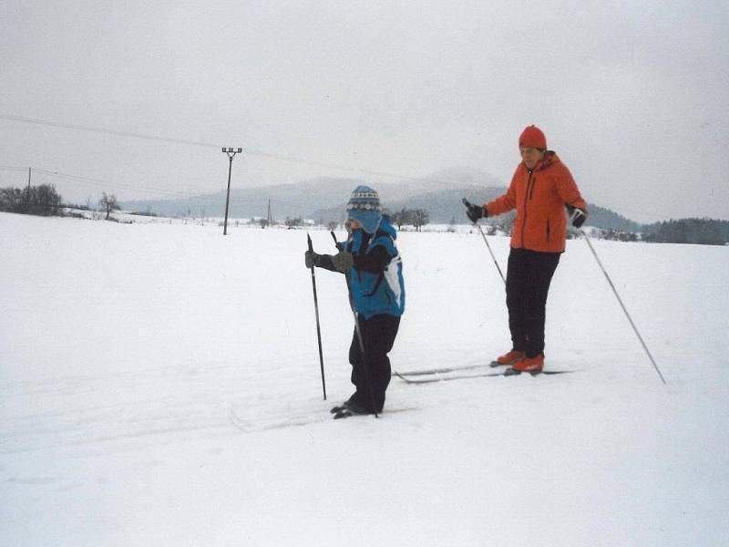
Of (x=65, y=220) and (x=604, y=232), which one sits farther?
(x=604, y=232)

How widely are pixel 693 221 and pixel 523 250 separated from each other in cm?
4984

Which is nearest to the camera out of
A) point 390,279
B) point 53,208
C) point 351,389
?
point 390,279

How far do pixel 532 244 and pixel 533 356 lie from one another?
106 cm

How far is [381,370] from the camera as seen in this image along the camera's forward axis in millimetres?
3344

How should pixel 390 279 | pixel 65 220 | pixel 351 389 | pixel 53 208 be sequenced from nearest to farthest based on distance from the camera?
1. pixel 390 279
2. pixel 351 389
3. pixel 65 220
4. pixel 53 208

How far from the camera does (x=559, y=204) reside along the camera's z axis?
4.36 meters

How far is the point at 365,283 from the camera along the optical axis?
10.7ft

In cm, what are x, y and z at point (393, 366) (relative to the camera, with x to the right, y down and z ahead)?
(29, 95, 475)

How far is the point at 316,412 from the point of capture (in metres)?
3.40

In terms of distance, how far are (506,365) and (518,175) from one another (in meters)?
1.89

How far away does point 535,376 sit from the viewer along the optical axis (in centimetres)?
423

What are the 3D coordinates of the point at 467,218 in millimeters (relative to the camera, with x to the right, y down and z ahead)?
(1038, -558, 4719)

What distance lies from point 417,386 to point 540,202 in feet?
6.74

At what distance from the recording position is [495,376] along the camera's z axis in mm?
4238

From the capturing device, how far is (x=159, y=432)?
3043 millimetres

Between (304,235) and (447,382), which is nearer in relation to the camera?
(447,382)

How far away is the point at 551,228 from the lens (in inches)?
171

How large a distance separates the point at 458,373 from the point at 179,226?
2544 cm

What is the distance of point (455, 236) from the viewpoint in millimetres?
25094

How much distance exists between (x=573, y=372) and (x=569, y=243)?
21.1m

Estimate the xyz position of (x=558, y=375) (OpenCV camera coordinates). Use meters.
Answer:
(1.77, 0.93, 4.27)

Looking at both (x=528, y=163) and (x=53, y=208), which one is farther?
(x=53, y=208)
